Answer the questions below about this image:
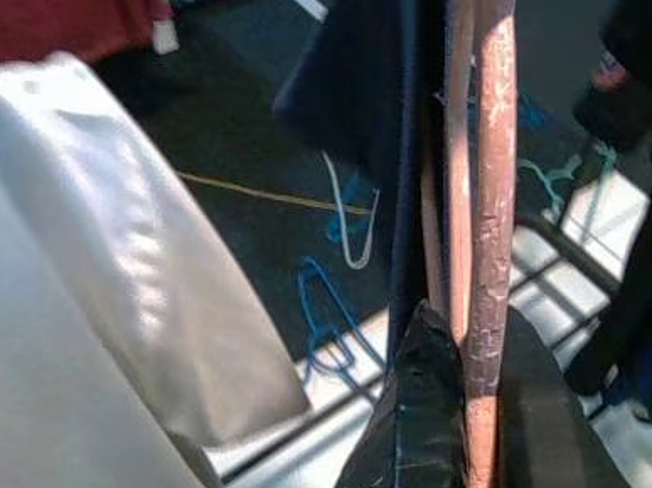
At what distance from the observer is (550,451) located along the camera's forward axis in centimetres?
6.6

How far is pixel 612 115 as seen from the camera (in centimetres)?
71.7

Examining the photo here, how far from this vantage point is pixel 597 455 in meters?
0.067

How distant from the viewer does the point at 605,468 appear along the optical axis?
0.066 m

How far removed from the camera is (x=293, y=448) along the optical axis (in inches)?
37.05

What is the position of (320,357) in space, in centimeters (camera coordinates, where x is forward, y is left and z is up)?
(102.1, 0.7, -17.2)

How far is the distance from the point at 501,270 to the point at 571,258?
106.4 cm

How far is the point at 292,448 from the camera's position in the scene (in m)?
0.941

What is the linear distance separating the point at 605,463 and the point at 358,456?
26 mm

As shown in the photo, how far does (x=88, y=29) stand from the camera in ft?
3.585

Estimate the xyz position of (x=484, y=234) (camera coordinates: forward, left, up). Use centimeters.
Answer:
(7.2, -1.7, 0.1)

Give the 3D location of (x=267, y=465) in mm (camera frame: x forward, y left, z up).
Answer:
(924, 80, -303)

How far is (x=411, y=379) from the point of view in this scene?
7.8 centimetres

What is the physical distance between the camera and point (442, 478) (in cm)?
6.6
